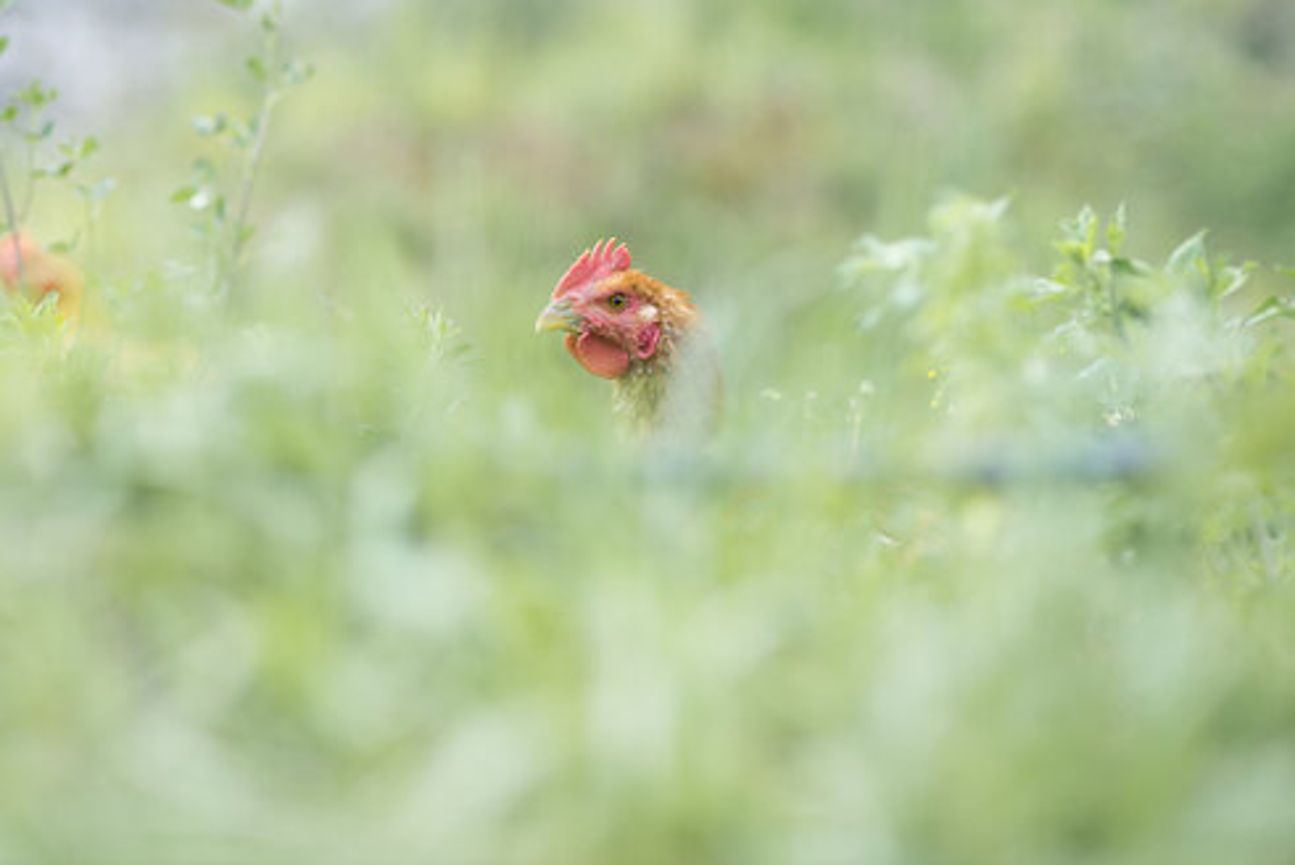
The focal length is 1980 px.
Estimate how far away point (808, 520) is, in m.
0.602
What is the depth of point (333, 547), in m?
0.604
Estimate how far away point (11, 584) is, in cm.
58.9
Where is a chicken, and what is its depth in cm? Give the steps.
Position in the image: (636, 341)
Endpoints: (573, 265), (708, 428)
Span in pixels = √((708 - 573)² + (428 - 265)²) = 212 px
True span ≈ 10.0 cm
Depth = focal length · true span / span in pixels = 1980 · 10.0 / 212 = 93.4 cm
